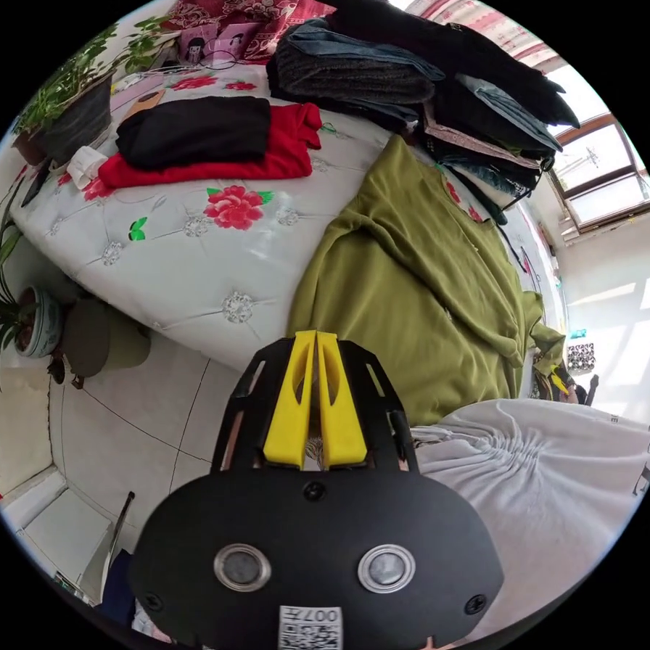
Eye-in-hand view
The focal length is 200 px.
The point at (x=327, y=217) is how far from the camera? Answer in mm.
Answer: 272 millimeters
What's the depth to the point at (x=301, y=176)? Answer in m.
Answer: 0.260 meters
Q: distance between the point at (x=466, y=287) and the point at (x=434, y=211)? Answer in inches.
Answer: 6.7 inches
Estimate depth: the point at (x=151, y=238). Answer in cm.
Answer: 18.0 centimeters
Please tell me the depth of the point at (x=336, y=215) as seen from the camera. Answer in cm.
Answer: 27.9 centimeters
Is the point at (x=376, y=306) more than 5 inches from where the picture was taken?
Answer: yep
